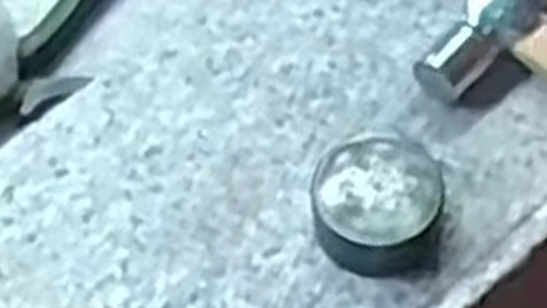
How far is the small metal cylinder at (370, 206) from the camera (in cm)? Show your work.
Edge pixels: (377, 133), (377, 279)
Actual size ≈ 4.3 cm
Apparent size = 279 - 133 = 146 px
Focal length ≈ 1290 px
Depth = focal length · actual size / apparent size = 1290 · 4.3 / 146 = 38.0 cm
